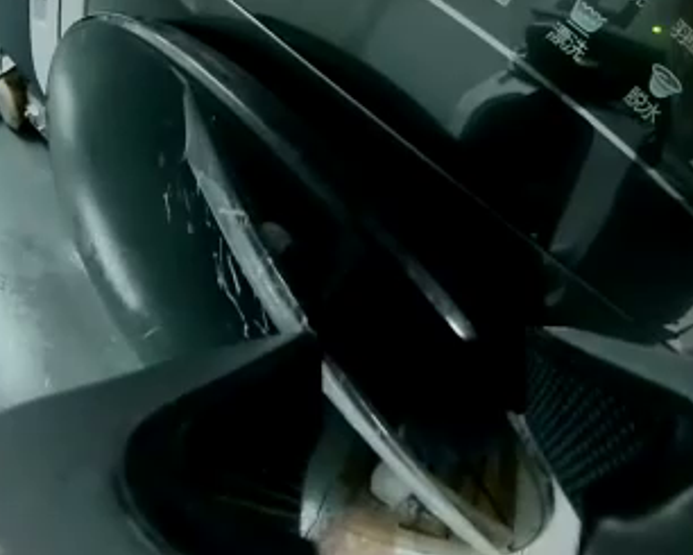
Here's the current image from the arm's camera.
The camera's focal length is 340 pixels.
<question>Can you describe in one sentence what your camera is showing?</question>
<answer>My gripper's dark fingers are in front of a front-loading washing machine with a round, dark, glossy door and a control panel with Chinese labels.</answer>
<question>the depth at pixel (671, 60)? A rough figure will do.</question>
<answer>5 centimetres from the camera.</answer>
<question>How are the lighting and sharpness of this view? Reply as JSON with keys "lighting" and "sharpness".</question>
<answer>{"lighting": "dim, with a greenish tint", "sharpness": "somewhat blurry"}</answer>
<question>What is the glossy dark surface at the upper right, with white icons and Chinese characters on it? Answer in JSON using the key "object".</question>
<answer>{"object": "control panel of a washing machine"}</answer>
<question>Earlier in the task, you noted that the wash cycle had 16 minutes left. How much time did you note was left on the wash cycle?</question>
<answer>16 minutes</answer>
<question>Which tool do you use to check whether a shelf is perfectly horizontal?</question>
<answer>A spirit level</answer>
